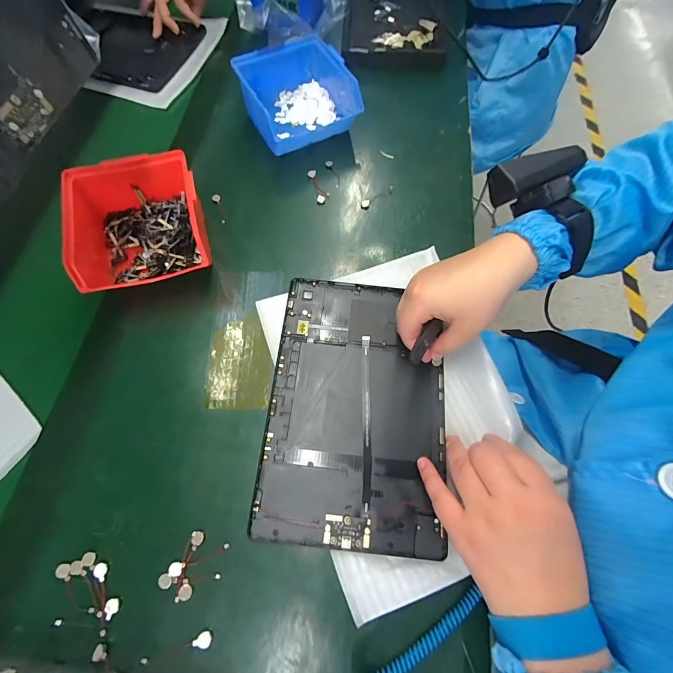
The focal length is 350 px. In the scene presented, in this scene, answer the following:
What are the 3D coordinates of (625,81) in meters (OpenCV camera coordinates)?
(1.168, -1.032, 1.405)

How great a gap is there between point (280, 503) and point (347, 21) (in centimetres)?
66.0

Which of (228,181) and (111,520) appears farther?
(228,181)

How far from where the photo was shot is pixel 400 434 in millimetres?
307

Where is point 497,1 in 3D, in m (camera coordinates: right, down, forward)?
(0.280, -0.584, 0.605)

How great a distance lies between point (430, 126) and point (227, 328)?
37.9 centimetres

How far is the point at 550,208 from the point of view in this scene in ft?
0.89

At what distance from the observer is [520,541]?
0.709 ft

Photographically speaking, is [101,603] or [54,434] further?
[54,434]

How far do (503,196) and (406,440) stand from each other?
0.730 ft

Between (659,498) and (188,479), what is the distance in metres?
0.32

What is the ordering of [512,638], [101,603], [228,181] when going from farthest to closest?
[228,181], [101,603], [512,638]

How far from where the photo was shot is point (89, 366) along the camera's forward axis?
1.113ft

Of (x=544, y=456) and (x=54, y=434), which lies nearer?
(x=54, y=434)

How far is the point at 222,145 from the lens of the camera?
457 millimetres

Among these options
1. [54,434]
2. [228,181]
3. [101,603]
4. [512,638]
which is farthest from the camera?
[228,181]

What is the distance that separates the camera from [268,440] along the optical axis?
0.30m

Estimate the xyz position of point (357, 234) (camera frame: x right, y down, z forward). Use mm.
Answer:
(25, -118, 401)

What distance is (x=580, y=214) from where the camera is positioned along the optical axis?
0.27m

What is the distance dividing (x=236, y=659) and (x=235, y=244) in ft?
1.22

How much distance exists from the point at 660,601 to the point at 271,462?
25.6 cm

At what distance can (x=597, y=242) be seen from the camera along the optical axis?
0.919 feet

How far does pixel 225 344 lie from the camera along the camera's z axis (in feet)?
1.13
